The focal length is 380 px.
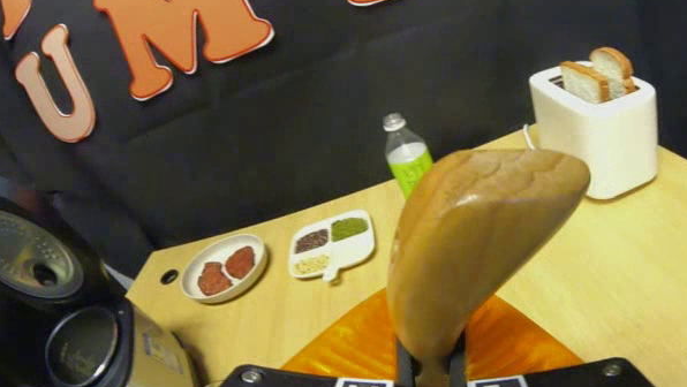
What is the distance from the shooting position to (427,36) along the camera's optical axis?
0.64 m

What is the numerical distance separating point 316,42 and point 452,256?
0.67 metres

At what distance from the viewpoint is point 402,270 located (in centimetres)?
8.4

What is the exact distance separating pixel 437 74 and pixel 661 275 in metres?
0.58

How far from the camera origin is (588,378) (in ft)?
0.22

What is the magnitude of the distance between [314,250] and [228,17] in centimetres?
51.4

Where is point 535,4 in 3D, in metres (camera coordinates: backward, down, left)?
(-0.583, -0.429, -0.381)

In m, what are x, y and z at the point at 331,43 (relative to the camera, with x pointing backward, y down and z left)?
(-0.654, -0.319, 0.032)

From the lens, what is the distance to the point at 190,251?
0.87 m

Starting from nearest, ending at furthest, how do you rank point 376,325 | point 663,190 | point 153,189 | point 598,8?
1. point 376,325
2. point 663,190
3. point 598,8
4. point 153,189

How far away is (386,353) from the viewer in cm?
10.2

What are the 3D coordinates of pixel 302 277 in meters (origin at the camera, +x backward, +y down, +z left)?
(-0.591, 0.155, 0.070)

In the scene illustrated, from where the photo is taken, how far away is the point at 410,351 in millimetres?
101

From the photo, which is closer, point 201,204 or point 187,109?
point 187,109

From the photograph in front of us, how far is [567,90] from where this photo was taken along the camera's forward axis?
432 millimetres

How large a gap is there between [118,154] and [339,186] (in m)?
0.55

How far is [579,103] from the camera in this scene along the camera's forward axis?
376 mm

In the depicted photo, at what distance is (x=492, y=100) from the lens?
710 millimetres

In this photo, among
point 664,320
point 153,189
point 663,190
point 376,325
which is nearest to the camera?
point 376,325

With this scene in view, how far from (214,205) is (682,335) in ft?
2.96

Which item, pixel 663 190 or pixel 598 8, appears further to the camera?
pixel 598 8

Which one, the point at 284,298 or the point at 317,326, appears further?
the point at 284,298

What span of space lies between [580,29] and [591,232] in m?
0.55
